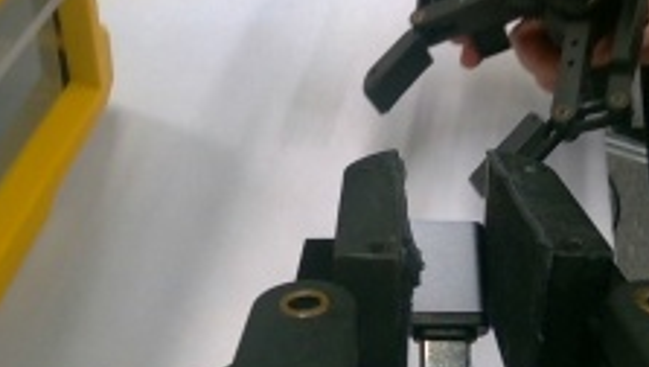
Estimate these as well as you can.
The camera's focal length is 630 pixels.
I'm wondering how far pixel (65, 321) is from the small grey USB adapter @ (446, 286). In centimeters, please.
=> 22.2 cm
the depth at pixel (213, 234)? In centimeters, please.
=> 31.1 cm
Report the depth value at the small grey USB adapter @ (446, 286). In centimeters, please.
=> 9.8 cm
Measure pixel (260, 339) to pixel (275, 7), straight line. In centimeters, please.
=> 36.9 cm
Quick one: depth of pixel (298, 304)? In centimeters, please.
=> 7.6 cm
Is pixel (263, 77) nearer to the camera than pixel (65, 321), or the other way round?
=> Pixel (65, 321)
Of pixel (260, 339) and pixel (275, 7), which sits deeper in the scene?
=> Pixel (275, 7)
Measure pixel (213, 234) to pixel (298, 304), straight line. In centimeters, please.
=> 24.0 cm
